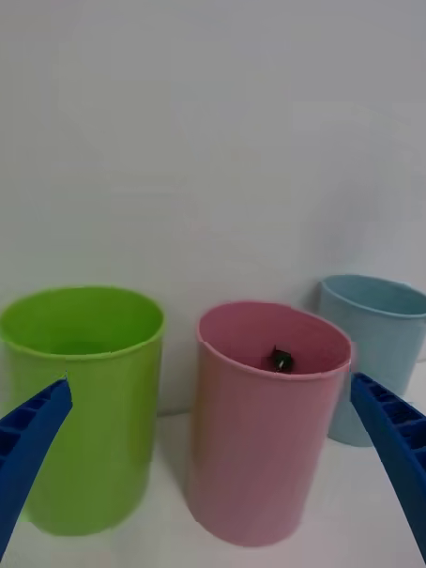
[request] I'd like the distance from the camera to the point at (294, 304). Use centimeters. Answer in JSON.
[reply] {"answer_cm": 60.1}
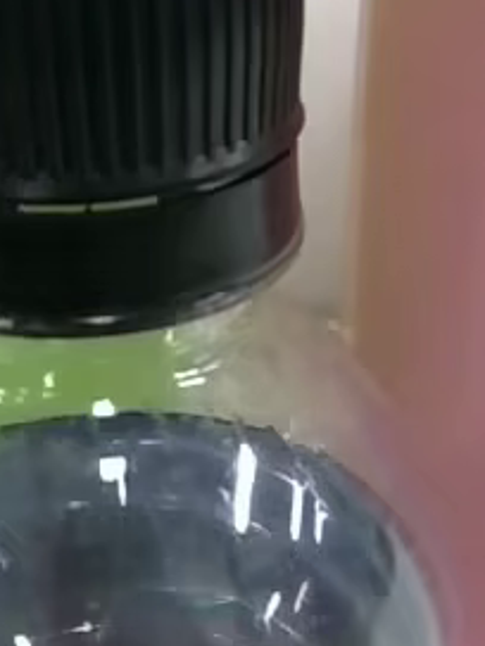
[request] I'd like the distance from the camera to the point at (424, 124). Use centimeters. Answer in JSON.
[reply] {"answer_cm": 14.8}
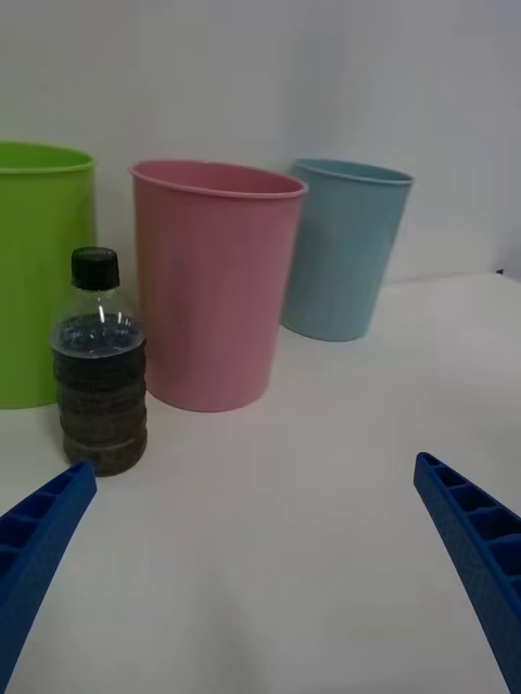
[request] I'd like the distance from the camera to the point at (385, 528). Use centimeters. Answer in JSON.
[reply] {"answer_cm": 32.9}
